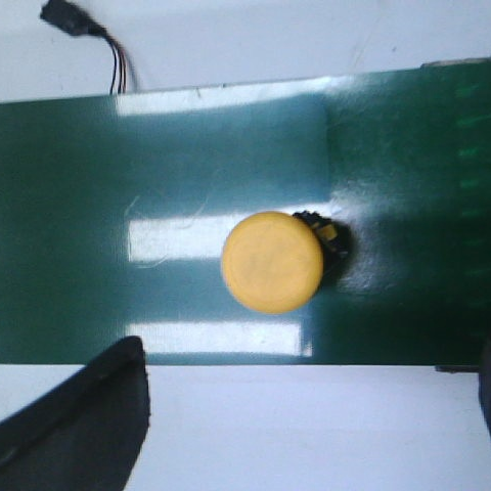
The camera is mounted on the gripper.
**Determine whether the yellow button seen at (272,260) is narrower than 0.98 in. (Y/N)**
N

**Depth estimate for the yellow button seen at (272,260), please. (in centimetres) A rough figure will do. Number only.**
18

